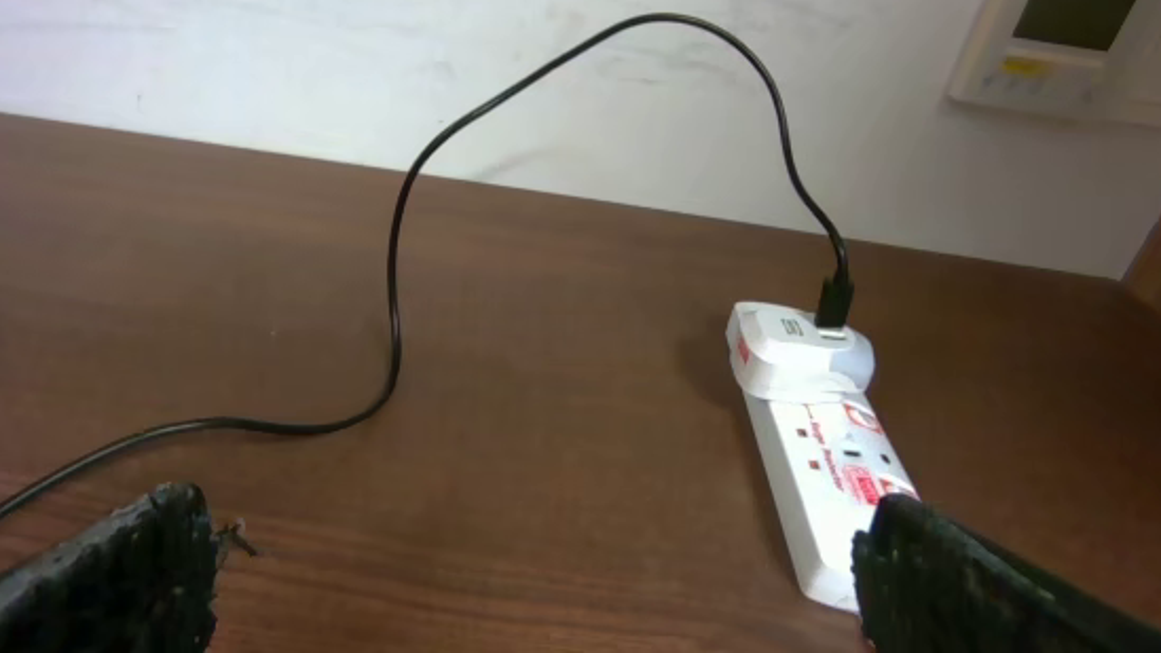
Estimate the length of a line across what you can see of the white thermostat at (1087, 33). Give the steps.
Physical span ≈ 14.3 cm
Opposite edges: (979, 17), (1152, 44)
Span in the image = √((1152 − 979)² + (44 − 17)²) = 175 px
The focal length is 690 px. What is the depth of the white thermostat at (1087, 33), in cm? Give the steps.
Distance = focal length × physical span / span in the image = 690 × 14.3 / 175 = 56.4 cm
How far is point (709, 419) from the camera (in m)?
0.38
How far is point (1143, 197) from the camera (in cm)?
60.9
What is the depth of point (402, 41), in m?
0.56
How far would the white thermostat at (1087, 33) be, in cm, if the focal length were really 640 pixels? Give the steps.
Distance = focal length × physical span / span in the image = 640 × 14.3 / 175 = 52.3 cm
